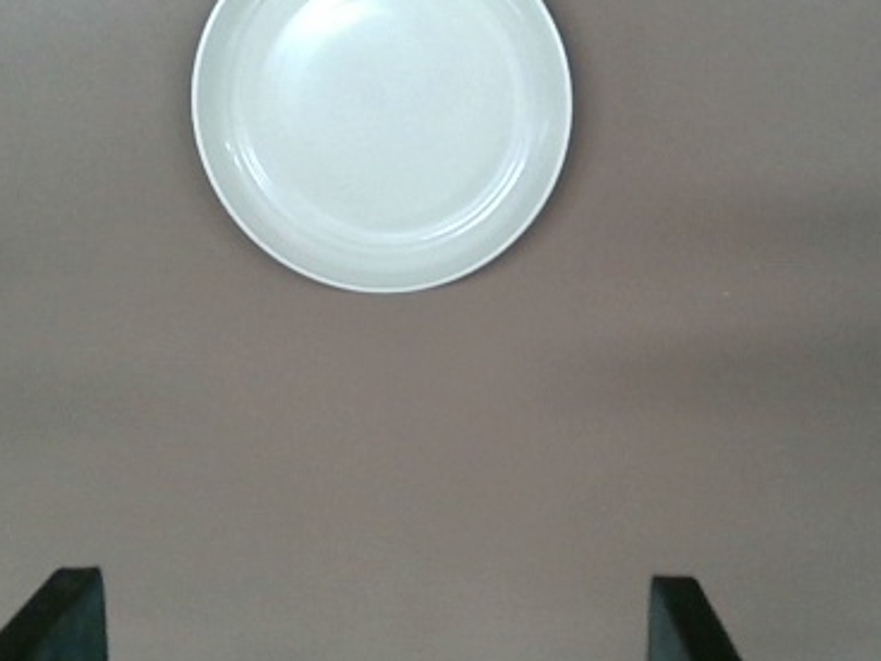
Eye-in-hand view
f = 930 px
Q1. What's the remaining forward stroke to the beige plate @ <381, 96>? Measure in metres. Just the number.
A1. 0.351

Q2. left or right of the jaws: the beige plate @ <381, 96>
A2. left

Q3. In the end effector's frame, where vertically is the beige plate @ <381, 96> compared with the gripper's line of pointing? Measure in metres. Just the number. Count down as positive.
A3. -0.106

